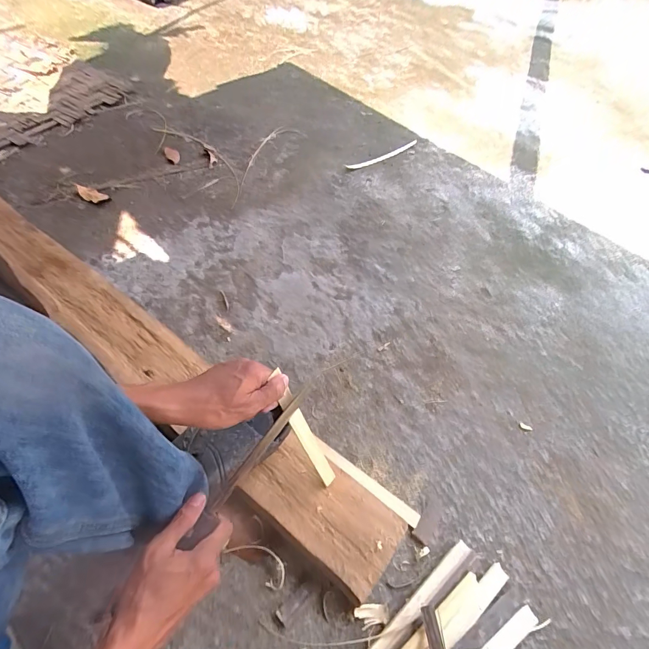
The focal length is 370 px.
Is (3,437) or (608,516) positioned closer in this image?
(3,437)

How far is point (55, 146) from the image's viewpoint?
1.056m

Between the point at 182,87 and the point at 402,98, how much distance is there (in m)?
0.772

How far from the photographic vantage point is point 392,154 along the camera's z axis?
3.677 ft

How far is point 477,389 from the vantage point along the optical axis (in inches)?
27.77

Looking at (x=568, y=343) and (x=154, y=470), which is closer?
(x=154, y=470)

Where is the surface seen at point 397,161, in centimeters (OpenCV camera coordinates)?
(21.8, -48.9, 111.2)

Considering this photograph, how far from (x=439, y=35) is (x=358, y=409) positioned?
1723mm

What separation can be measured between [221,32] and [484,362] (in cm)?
170.6

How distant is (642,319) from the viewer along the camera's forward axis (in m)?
0.815

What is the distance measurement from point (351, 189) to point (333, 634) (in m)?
0.955

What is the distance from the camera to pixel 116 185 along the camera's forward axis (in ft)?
3.191

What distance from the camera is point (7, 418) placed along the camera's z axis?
6.46 inches

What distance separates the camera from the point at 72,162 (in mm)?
1027

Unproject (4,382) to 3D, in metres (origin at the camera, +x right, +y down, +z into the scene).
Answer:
(-0.140, 0.025, 0.162)

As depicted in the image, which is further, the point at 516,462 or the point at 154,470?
the point at 516,462

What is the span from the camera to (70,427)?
19.9cm

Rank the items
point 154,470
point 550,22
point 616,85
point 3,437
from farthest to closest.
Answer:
point 550,22 > point 616,85 > point 154,470 > point 3,437

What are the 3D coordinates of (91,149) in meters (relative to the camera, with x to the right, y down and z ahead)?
(-0.671, -0.505, 1.067)

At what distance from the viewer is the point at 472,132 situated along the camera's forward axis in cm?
121.5

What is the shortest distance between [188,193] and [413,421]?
811 mm

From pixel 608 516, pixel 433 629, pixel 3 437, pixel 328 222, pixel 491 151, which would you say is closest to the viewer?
pixel 3 437

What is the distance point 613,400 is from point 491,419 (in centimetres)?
24.5
